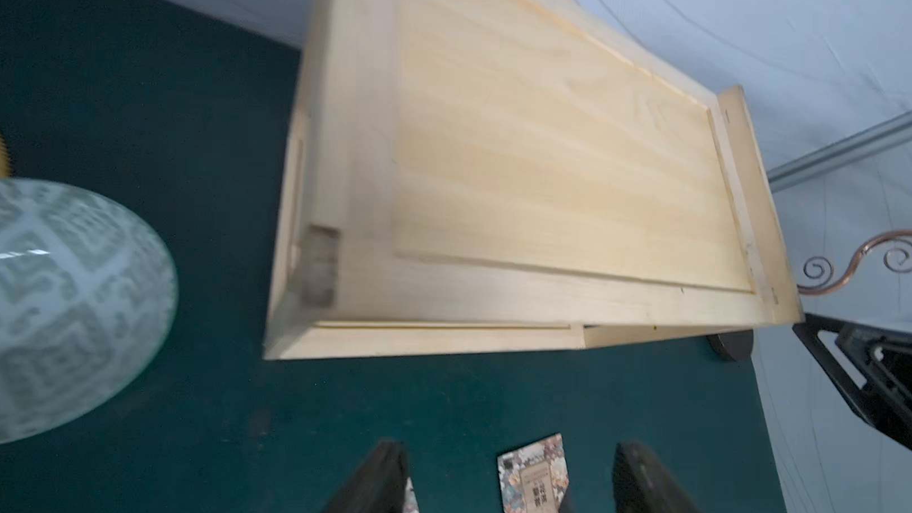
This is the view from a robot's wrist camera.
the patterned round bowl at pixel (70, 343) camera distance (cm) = 18
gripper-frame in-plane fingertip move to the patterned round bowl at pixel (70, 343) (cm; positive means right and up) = -21, -3
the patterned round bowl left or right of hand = left
